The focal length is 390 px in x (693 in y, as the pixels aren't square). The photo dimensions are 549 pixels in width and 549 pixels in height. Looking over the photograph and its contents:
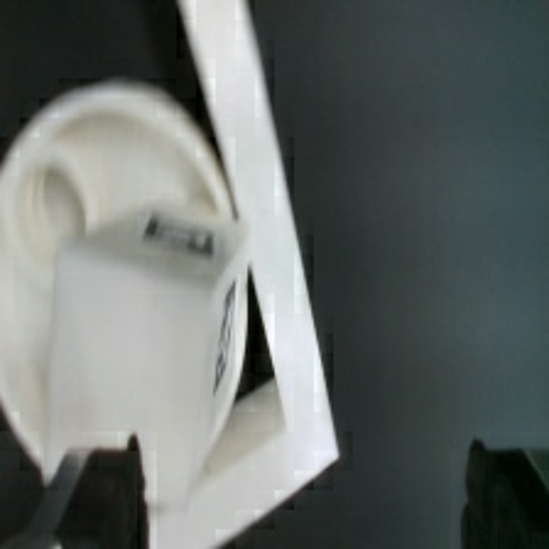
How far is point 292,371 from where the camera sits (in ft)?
0.560

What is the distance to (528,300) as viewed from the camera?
0.219 meters

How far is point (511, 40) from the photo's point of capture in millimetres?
190

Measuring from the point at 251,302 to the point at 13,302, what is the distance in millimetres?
101

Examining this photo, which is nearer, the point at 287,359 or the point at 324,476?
the point at 287,359

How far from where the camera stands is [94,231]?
0.099 meters

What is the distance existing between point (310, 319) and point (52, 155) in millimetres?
113

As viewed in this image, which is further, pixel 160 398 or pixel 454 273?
pixel 454 273

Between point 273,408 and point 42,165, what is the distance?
11.6 cm

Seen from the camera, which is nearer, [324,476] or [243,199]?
[243,199]

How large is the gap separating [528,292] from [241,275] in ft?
0.559

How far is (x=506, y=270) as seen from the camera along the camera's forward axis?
0.213m

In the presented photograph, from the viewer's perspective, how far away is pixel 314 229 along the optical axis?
192 millimetres

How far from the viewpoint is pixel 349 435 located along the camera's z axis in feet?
0.712

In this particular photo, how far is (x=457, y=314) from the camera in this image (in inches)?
8.40

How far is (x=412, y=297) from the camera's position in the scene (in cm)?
20.7

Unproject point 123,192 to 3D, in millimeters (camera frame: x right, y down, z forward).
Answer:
(-67, -19, 169)

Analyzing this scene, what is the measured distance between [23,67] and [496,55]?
0.703 ft

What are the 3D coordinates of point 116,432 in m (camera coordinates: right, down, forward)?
(-0.040, 0.023, 0.097)

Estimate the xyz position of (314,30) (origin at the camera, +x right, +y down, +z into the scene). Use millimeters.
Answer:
(16, -61, 175)

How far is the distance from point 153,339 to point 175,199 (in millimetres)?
79

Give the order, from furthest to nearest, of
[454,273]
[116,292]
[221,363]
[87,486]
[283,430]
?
1. [454,273]
2. [283,430]
3. [221,363]
4. [116,292]
5. [87,486]

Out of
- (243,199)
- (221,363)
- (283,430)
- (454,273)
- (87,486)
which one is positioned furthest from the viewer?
(454,273)
